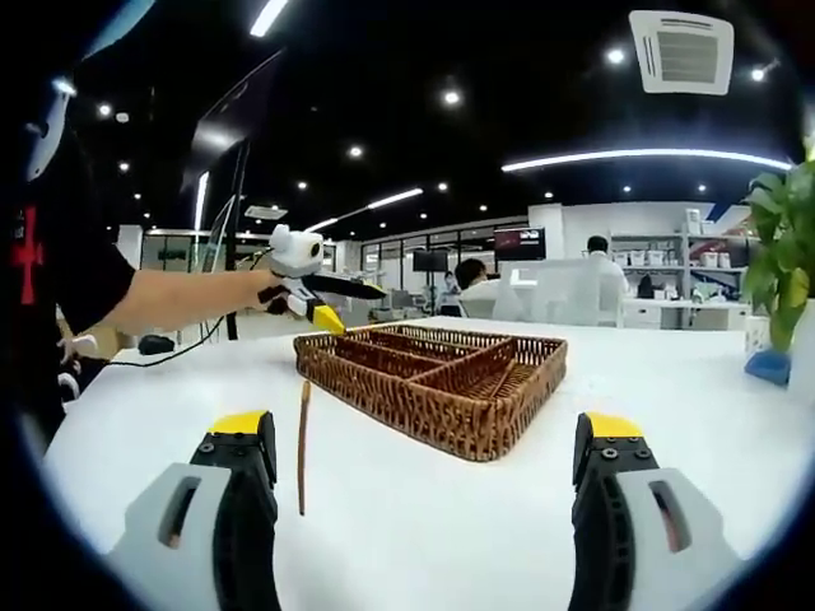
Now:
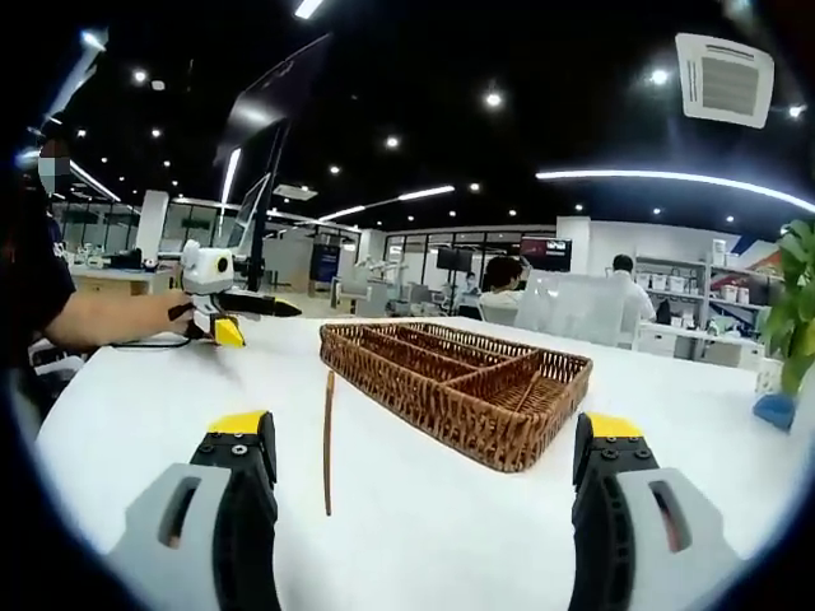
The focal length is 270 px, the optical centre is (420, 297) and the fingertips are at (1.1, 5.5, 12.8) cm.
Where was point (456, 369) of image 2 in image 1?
[425, 366]
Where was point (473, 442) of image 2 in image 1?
[442, 434]
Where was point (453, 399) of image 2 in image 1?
[418, 393]
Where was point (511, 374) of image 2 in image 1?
[484, 365]
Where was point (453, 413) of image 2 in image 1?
[420, 407]
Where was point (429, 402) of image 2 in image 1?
[397, 400]
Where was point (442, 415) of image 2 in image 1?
[410, 411]
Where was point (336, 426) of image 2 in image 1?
[311, 433]
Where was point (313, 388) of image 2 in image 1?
[289, 399]
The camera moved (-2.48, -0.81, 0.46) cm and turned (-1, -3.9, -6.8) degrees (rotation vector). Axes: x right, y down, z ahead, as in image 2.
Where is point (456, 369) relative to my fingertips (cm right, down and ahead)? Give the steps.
Same point in image 1: (425, 366)
Lens distortion: too large to triangulate
Depth ≈ 31.4 cm
Right of the camera ≈ 4.3 cm
Down from the camera ≈ 8.8 cm
From the fingertips = (right, down, depth) − fingertips = (4.3, 8.8, 31.4) − (1.1, 5.5, 12.8) = (3.2, 3.3, 18.6) cm
Between the fingers? no
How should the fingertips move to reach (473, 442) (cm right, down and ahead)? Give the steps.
Same point in image 1: (442, 434)
Lens distortion: too large to triangulate
Depth ≈ 19.6 cm
Right of the camera ≈ 4.3 cm
Down from the camera ≈ 12.0 cm
From the fingertips = (right, down, depth) − fingertips = (4.3, 12.0, 19.6) − (1.1, 5.5, 12.8) = (3.2, 6.5, 6.8) cm
Between the fingers? no
